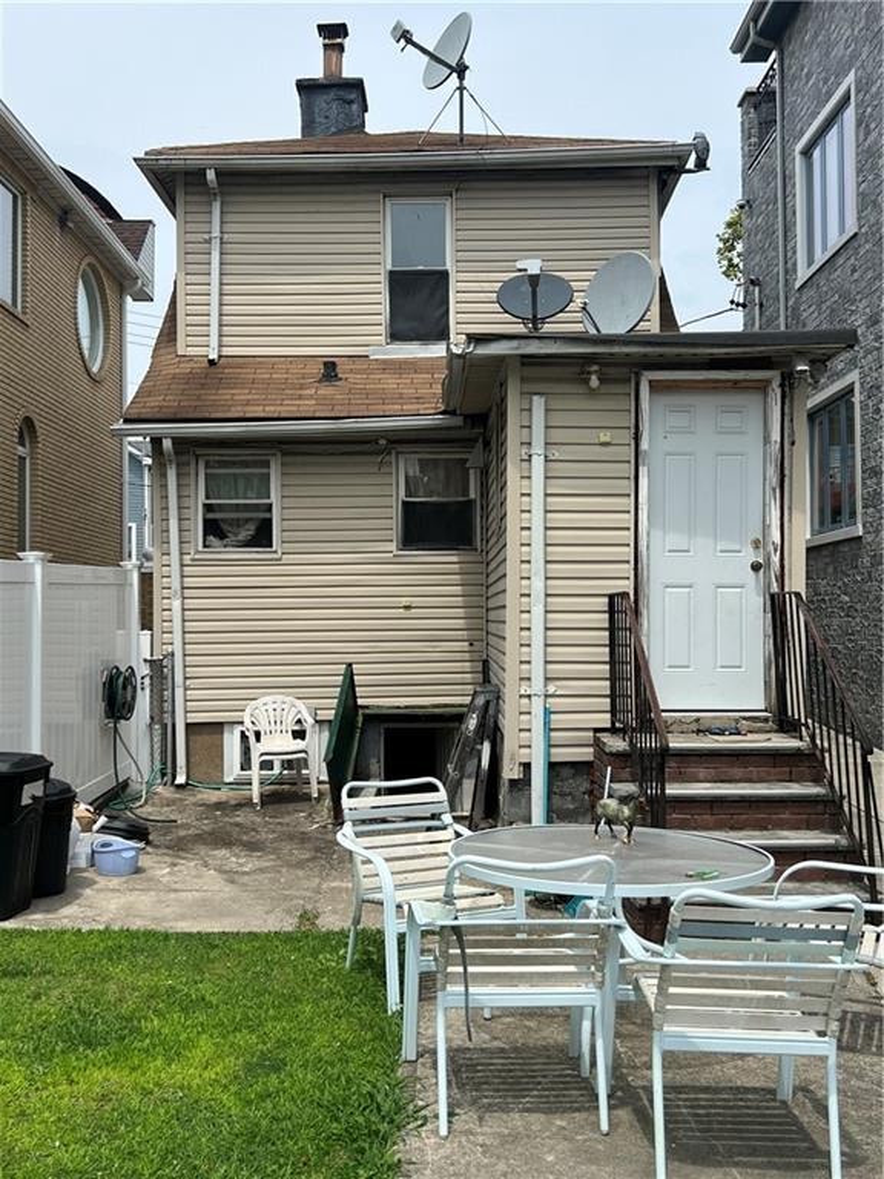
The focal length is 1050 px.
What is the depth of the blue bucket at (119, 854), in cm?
668.8
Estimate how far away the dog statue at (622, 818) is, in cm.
429.3
